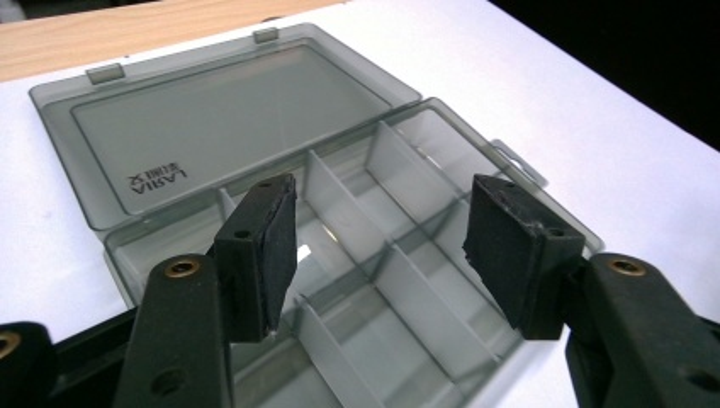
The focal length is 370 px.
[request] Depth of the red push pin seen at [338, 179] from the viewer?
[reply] This image doesn't seem to have a red push pin in it.
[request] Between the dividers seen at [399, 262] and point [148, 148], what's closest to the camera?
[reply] the dividers seen at [399, 262]
